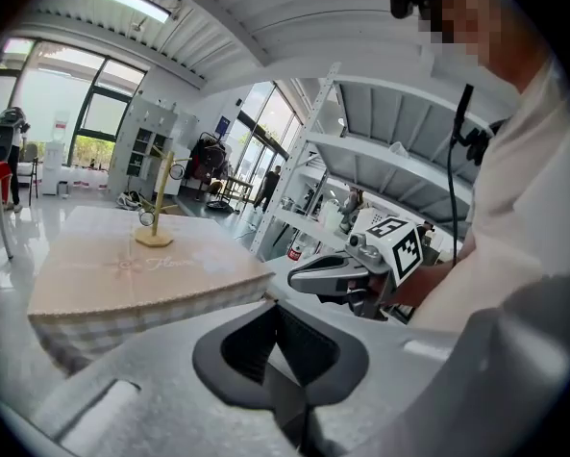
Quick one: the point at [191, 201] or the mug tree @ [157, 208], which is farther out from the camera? The point at [191, 201]
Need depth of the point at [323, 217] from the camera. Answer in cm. 79.9 cm
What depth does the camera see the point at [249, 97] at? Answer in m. 3.402 m
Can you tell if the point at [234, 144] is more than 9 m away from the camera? No
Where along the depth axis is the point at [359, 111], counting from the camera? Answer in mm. 802 mm
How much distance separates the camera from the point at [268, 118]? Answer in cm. 435.9 cm
